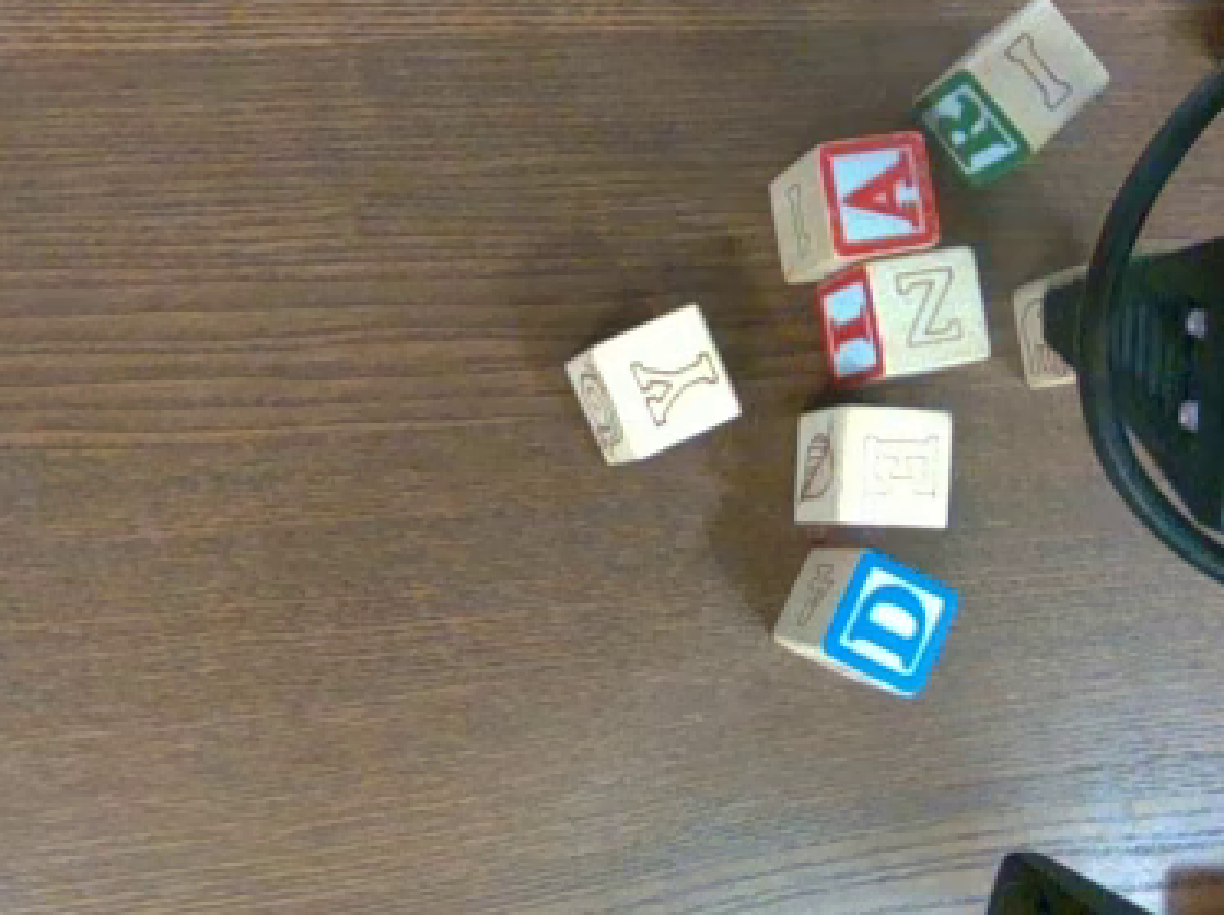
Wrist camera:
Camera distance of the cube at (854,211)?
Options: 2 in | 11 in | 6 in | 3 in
11 in
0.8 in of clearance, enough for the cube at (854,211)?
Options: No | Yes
No
